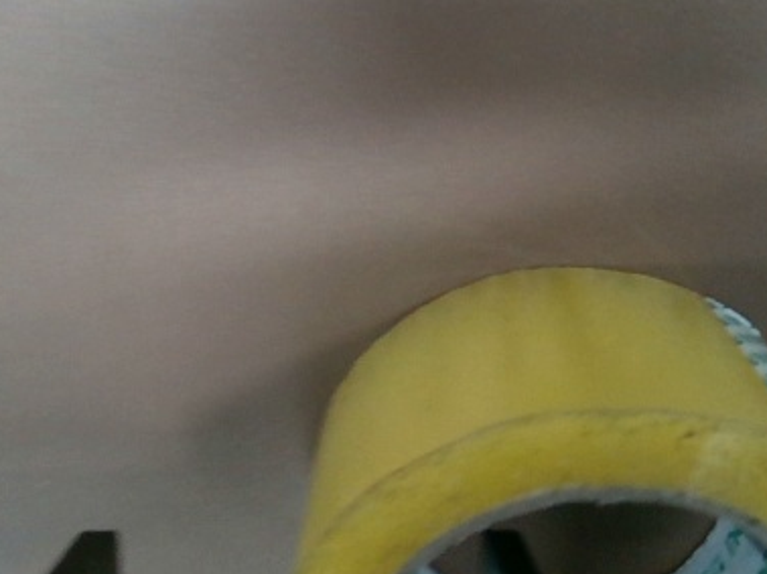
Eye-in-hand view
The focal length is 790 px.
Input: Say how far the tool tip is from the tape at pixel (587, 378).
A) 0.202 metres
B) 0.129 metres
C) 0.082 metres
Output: C)
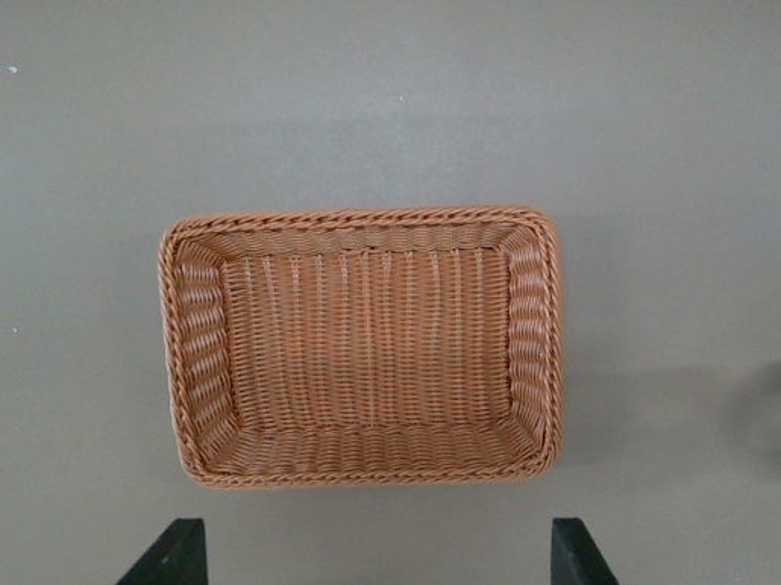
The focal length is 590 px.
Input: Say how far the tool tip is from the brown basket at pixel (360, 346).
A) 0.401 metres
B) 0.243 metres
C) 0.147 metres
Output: A)
